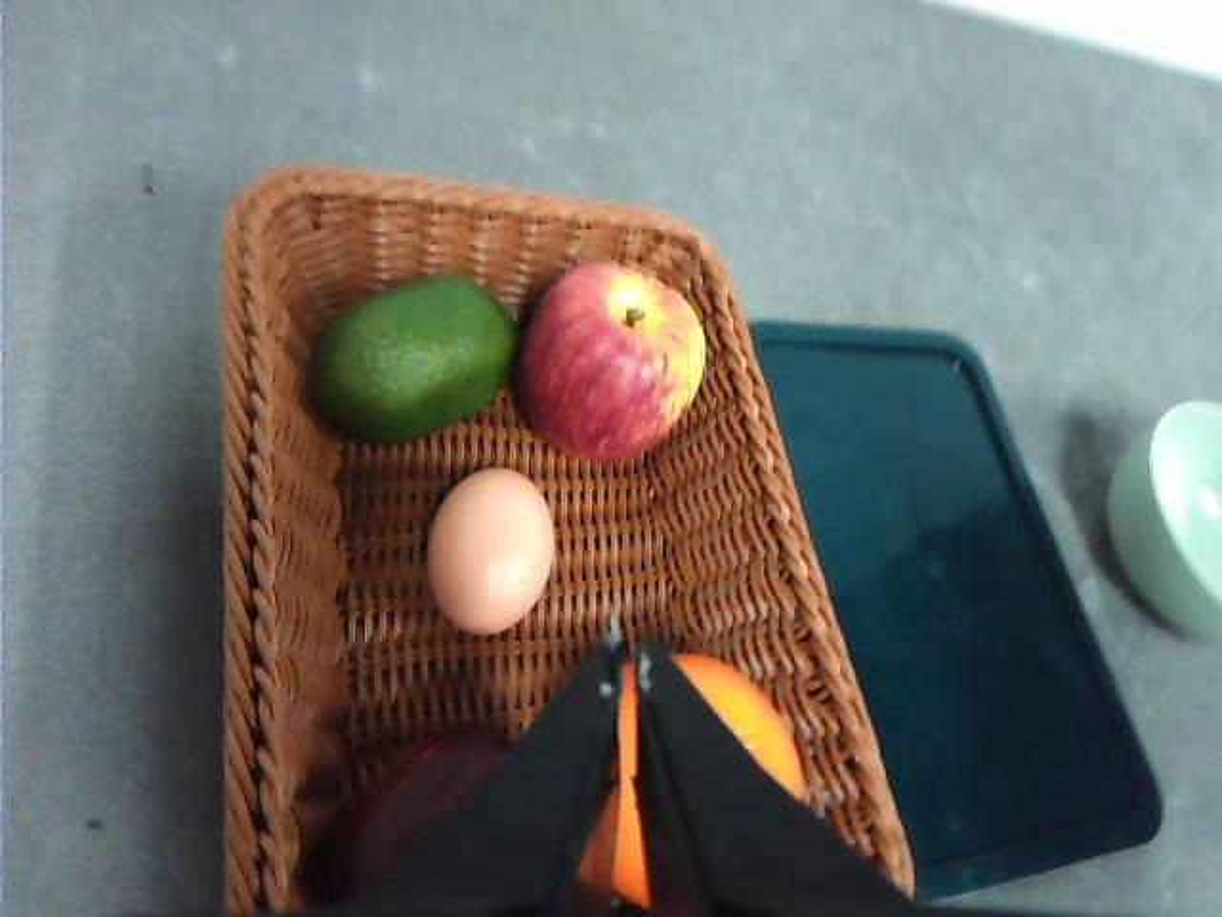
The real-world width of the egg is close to 4.4 centimeters.
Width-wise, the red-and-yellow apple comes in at 6.9 centimeters.
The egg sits 29.4 centimeters from the camera.
